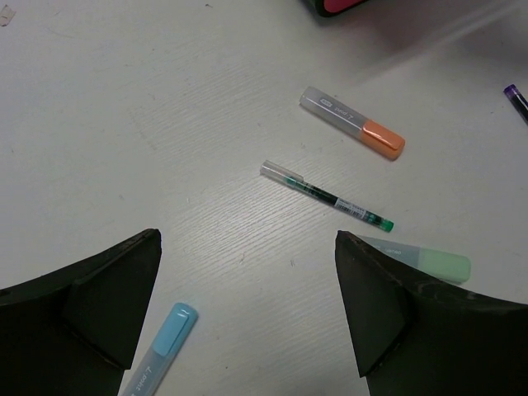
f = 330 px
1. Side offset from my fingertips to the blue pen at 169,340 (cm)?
left by 7.4
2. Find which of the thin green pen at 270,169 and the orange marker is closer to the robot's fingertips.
thin green pen
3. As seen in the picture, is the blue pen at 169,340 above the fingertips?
no
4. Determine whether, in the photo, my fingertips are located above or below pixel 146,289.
above
